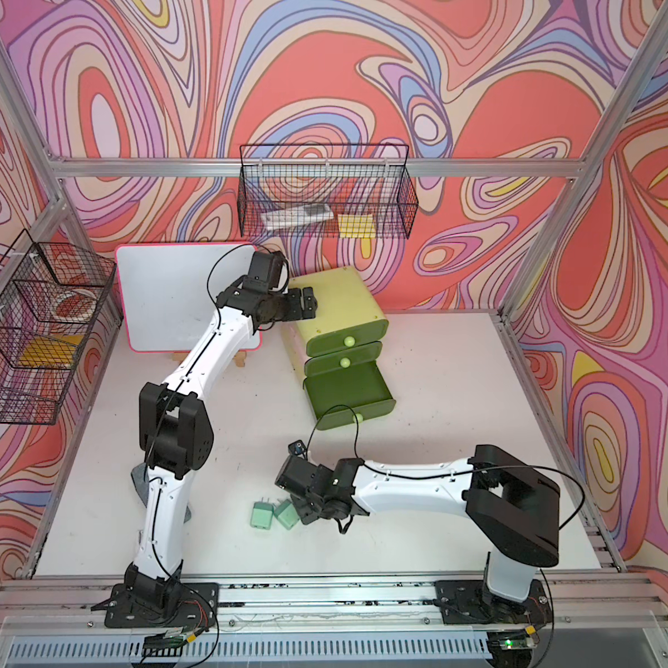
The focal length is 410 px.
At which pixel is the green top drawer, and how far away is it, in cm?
(373, 330), 92.2 cm
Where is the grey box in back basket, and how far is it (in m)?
(281, 217), 0.906 m
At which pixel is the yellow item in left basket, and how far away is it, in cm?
(43, 351), 72.9 cm
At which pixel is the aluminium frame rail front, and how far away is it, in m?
(56, 610), 0.760 m
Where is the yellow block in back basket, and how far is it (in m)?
(354, 222), 0.922 m
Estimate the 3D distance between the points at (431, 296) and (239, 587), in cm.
92.3
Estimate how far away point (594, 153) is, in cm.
87.2
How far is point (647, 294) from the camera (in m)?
0.76
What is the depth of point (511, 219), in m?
1.03
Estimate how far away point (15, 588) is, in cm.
78.7
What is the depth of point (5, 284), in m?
0.75
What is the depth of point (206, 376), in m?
0.59
